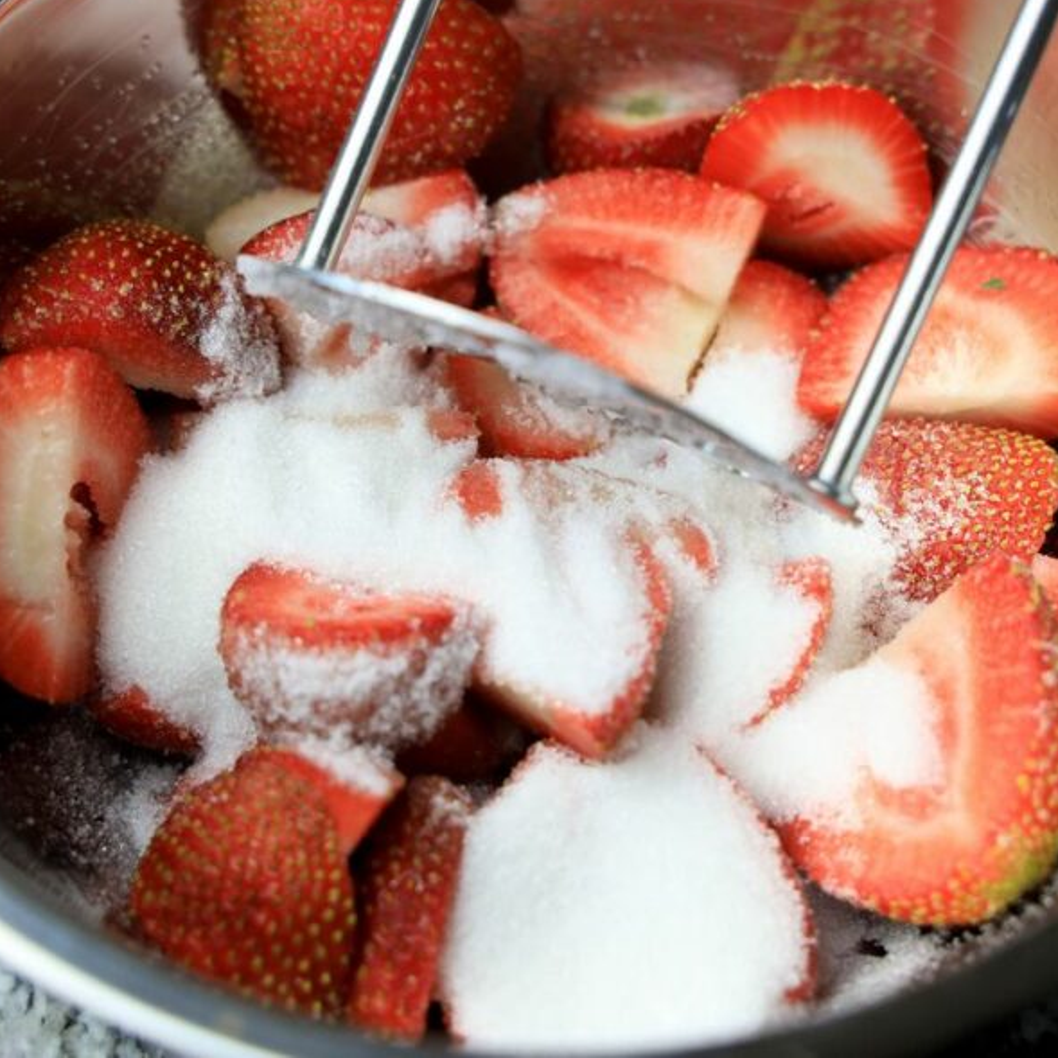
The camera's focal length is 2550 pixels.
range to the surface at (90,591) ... 27.7 cm.
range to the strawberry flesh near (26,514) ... 27.0 cm.
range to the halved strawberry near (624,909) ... 25.7 cm.
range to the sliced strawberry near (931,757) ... 25.9 cm.
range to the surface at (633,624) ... 27.0 cm.
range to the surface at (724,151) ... 30.4 cm.
